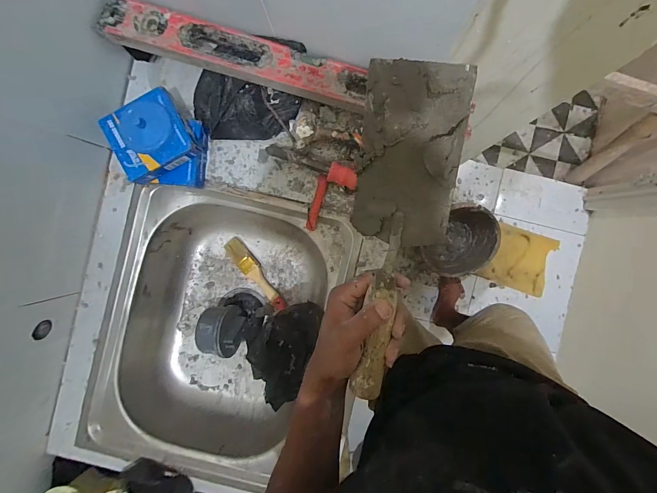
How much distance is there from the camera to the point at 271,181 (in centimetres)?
57.5

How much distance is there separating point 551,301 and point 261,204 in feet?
4.39

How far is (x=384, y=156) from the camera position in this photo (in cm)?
32.3

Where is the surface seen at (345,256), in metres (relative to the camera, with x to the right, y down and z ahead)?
(0.030, 0.016, 0.576)

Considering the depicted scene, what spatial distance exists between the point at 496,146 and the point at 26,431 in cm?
163.1

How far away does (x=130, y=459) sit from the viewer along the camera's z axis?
1.970 feet

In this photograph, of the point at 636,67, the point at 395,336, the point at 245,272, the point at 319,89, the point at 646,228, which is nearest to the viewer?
the point at 395,336

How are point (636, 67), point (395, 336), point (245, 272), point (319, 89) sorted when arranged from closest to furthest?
point (395, 336) < point (319, 89) < point (245, 272) < point (636, 67)

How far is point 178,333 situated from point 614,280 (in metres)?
1.39

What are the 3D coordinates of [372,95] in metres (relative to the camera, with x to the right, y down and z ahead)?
(0.040, -0.139, 0.302)

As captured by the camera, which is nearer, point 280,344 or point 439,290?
point 280,344

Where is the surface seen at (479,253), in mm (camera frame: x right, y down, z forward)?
(582, 26, 1266)

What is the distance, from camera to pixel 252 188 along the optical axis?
57.5 cm

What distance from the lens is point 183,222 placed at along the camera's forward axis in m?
0.67

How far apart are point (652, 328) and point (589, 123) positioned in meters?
0.86

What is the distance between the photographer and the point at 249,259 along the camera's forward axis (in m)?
0.69

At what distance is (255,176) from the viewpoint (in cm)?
57.3

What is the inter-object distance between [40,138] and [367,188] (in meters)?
0.51

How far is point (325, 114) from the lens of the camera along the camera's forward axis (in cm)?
55.3

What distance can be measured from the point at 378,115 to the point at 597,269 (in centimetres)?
134.3

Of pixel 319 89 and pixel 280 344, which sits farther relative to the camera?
pixel 280 344

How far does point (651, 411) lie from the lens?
3.251 ft
